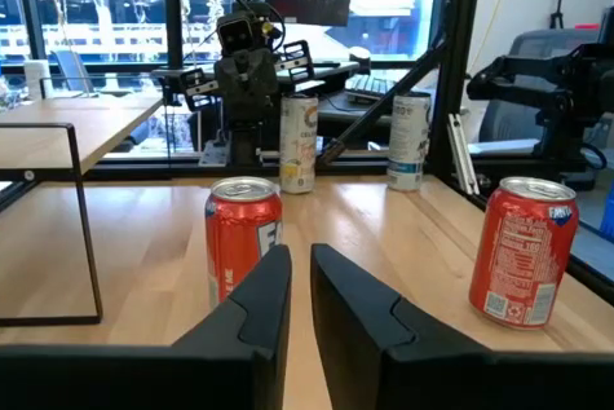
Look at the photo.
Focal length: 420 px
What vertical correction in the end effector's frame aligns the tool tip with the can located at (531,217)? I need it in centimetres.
down 7.7

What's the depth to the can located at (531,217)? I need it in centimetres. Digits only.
32.4

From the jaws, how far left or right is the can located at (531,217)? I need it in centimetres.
right 20.3

